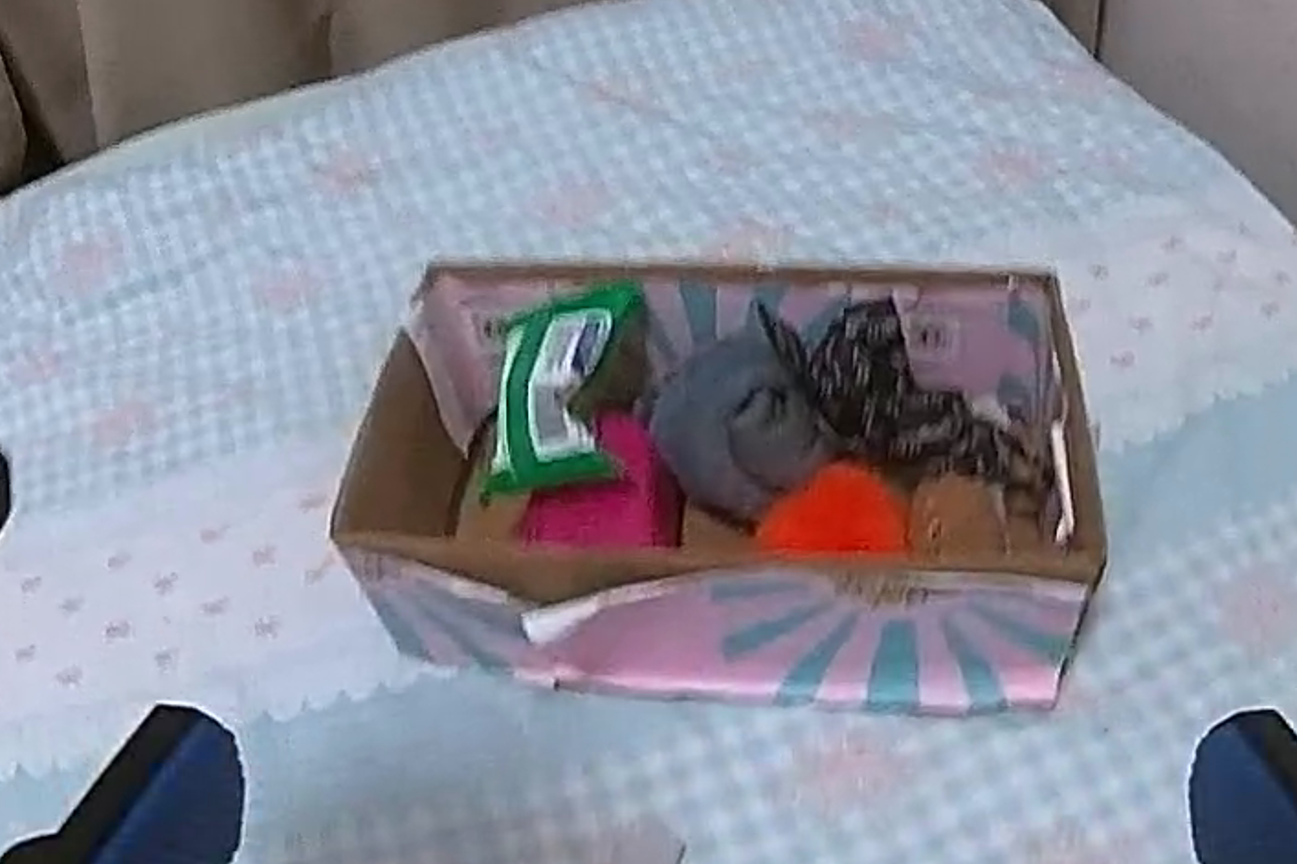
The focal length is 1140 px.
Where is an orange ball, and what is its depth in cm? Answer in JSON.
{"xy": [844, 510], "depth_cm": 48.6}
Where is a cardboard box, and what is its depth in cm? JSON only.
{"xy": [710, 619], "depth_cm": 44.1}
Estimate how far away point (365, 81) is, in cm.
78.5
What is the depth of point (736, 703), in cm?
48.4
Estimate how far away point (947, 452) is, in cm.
49.4
